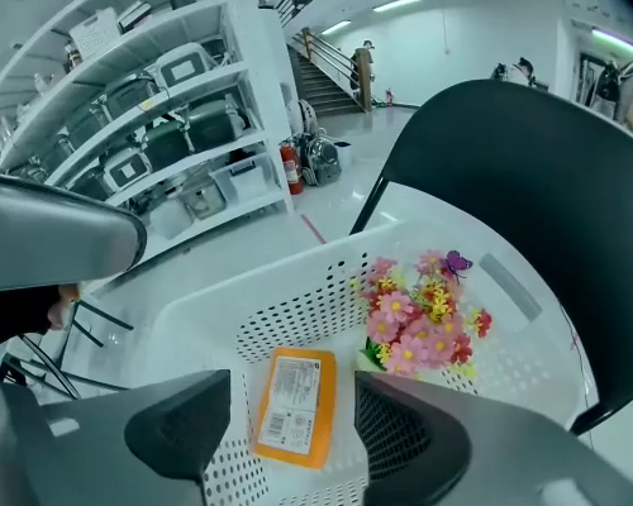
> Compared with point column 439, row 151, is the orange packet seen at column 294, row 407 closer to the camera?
yes
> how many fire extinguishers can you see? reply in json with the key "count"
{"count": 1}
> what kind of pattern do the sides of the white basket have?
they're covered in rows of small holes.
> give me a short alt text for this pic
robot gripper over a white basket with fake flowers and an orange packet
